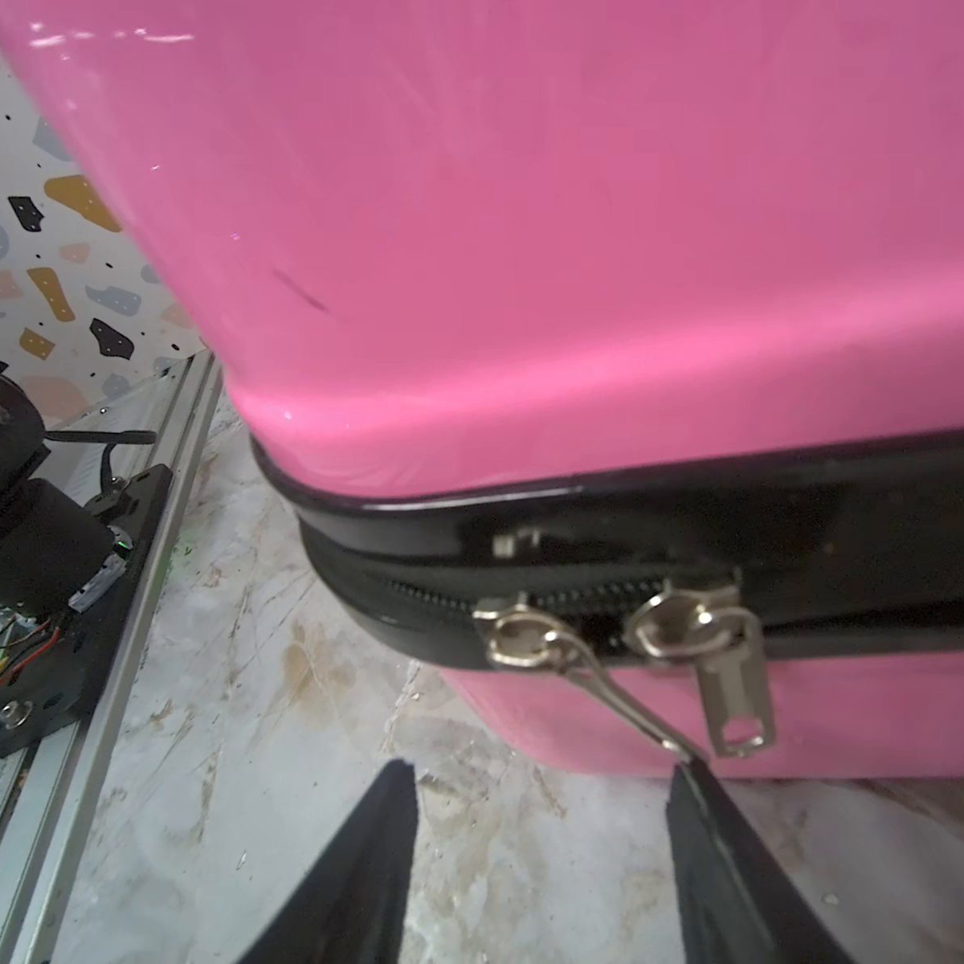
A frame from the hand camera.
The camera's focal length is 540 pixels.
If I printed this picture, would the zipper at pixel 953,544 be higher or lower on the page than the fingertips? higher
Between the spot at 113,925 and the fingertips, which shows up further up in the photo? the fingertips
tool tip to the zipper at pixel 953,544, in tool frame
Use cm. 4.8 right; 5.3 up; 0.8 back
